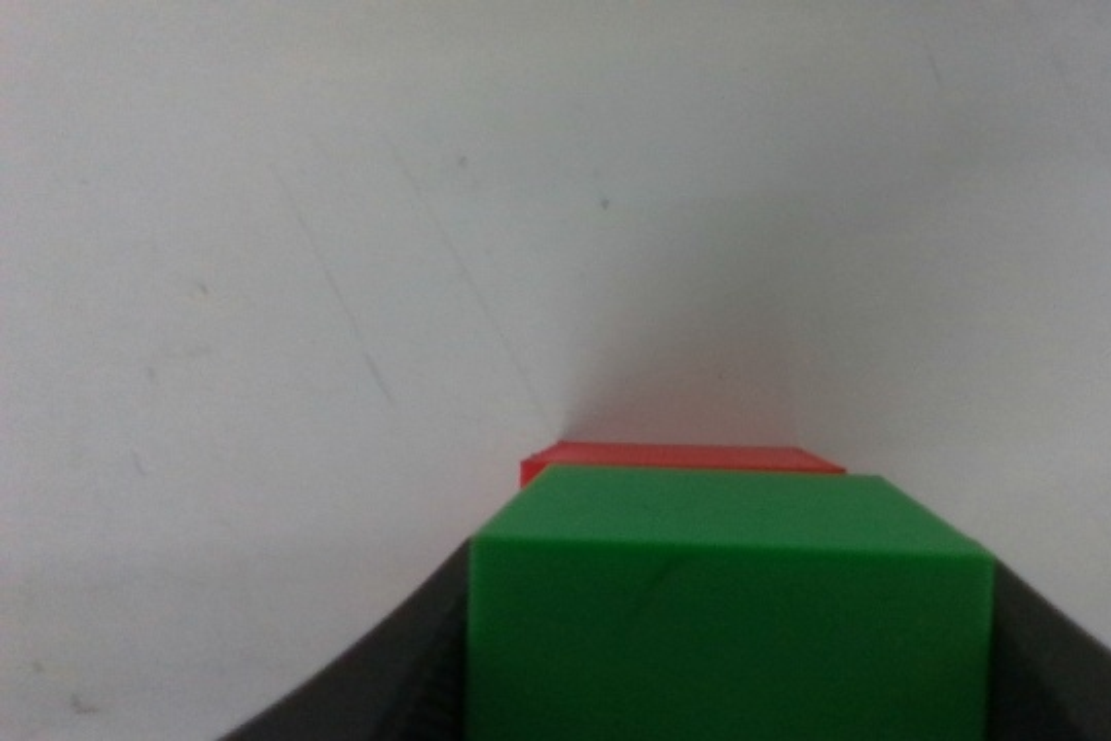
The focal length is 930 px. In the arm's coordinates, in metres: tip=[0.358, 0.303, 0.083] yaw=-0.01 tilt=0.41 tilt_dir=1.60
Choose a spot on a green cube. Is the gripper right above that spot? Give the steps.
Green cube: at (725, 606)
Going straight down, the gripper lands at: (710, 616)
Error right in the picture ≈ 0.001 m
Error up in the picture ≈ 0.006 m
Picture right, in the arm's axes = (cos(yaw), sin(yaw)) = (cos(-0.01), sin(-0.01)) = (1.000, -0.010)
Picture up, in the arm's axes = (-sin(yaw), cos(yaw)) = (0.010, 1.000)
Move = error right × picture right + error up × picture up = 0.001 × (1.000, -0.010) + 0.006 × (0.010, 1.000) = (0.001, 0.006) m
New position = tip + move = (0.358, 0.303) + (0.001, 0.006) = (0.359, 0.309) m
Distance to move = √(0.001² + 0.006²) = 0.006 m
Lined up (within 0.02 m)? 0.006 < 0.02, so yes
